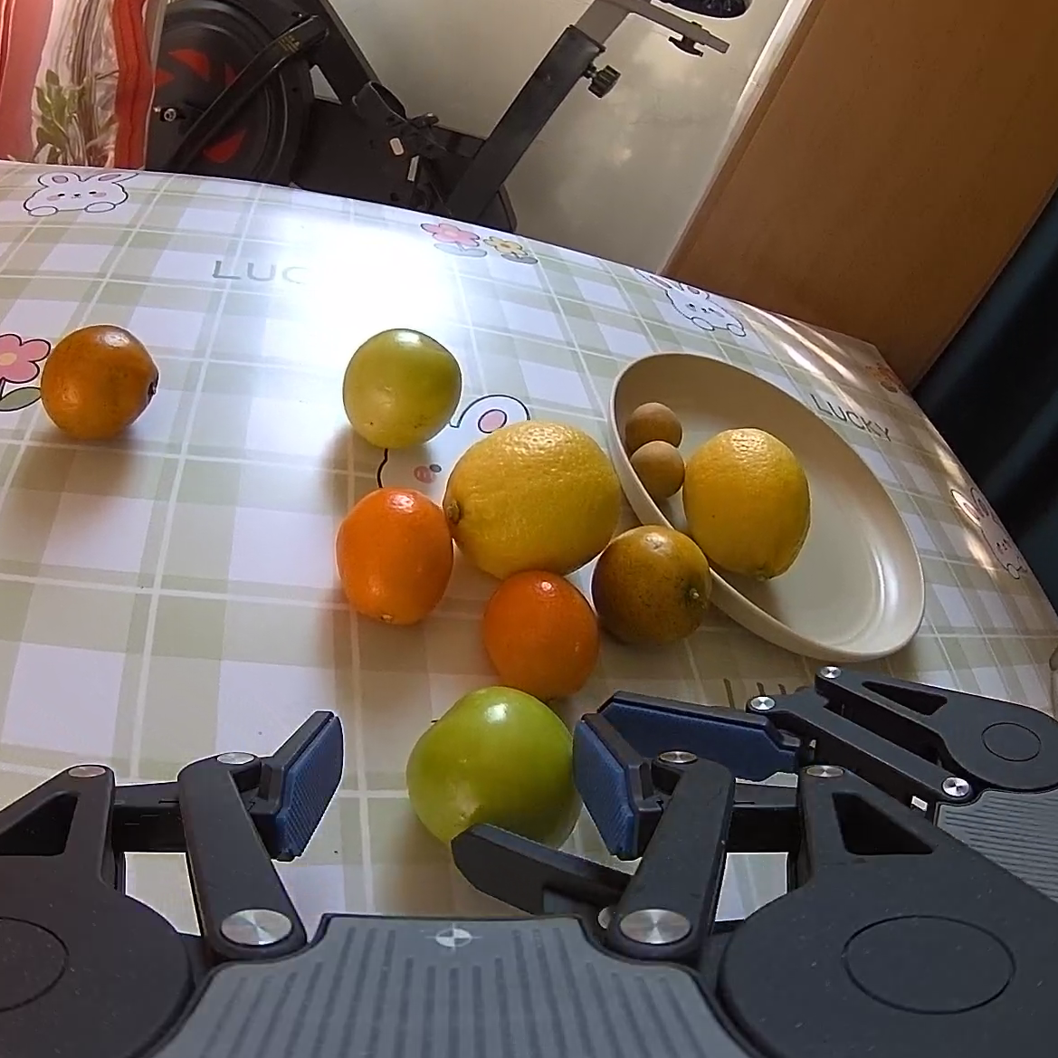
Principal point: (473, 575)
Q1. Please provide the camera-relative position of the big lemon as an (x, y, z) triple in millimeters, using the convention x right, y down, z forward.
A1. 24, -22, 208

